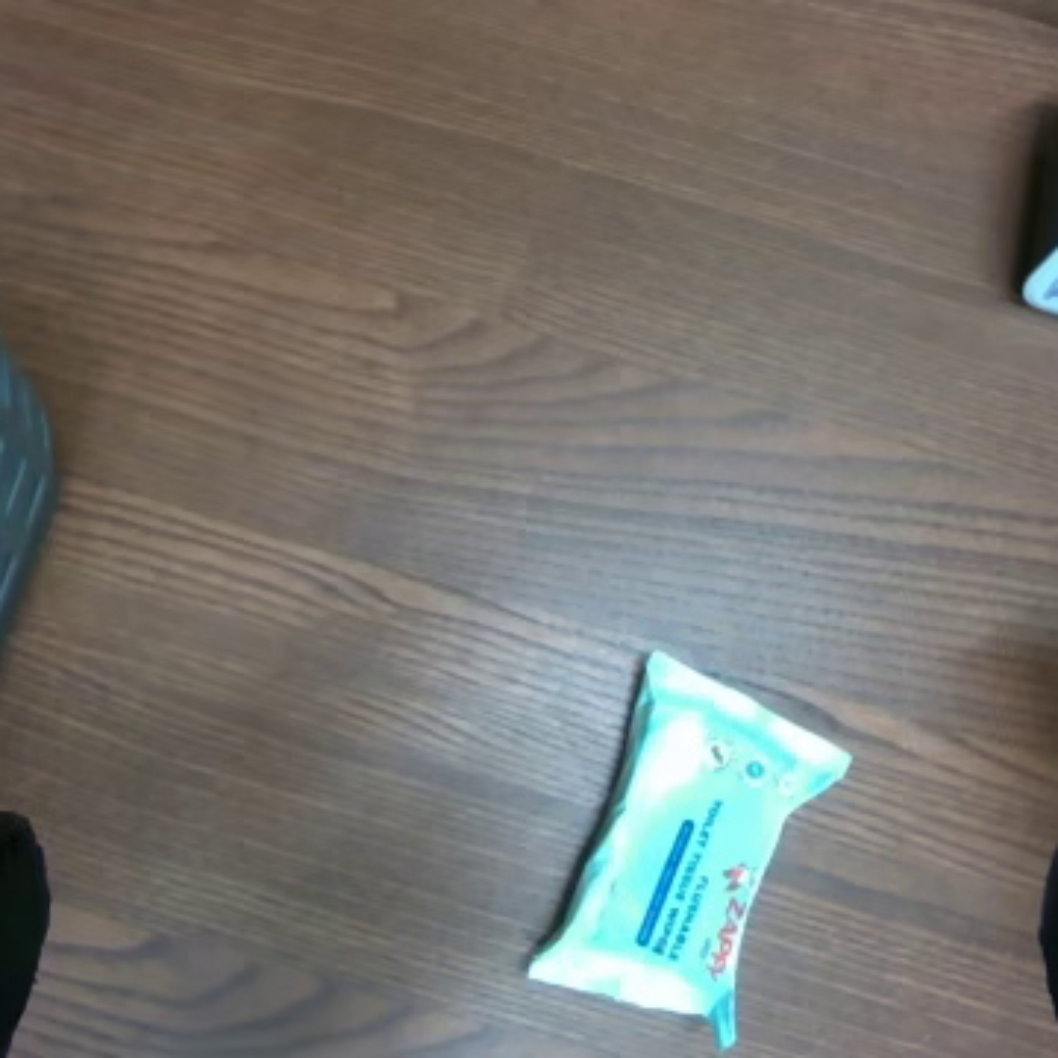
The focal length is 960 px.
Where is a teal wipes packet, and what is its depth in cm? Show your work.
Location: (724, 765)
Opposite edges: (635, 1002), (752, 701)
Size in the image = √((752 − 635)² + (1002 − 701)²) = 323 px
Actual size ≈ 12.3 cm
Depth = focal length × actual size / size in the image = 960 × 12.3 / 323 = 36.6 cm
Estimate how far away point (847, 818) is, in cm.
39.9
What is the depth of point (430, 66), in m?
0.457
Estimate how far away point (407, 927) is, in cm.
37.5
